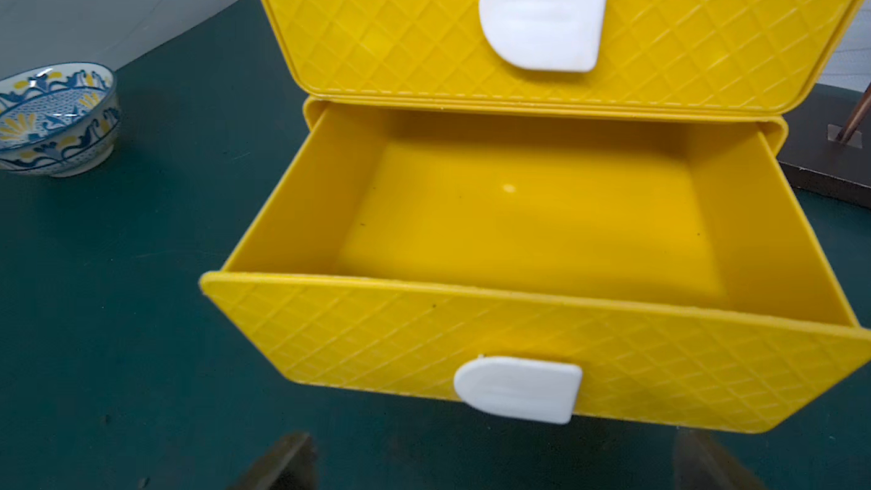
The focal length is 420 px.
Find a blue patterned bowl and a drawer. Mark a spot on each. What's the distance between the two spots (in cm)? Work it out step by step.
Blue patterned bowl: at (37, 101), depth ≈ 38.2 cm
Drawer: at (614, 247), depth ≈ 20.4 cm
Difference in the image plane ≈ 48.9 cm
Depth difference = 38.2 - 20.4 = 17.8 cm
Straight-line distance = √(difference in the image plane² + depth difference²) = √(48.9² + 17.8²) = 52.0 cm
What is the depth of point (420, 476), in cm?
21.8
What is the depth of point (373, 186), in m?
0.23
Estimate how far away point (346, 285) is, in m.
0.12
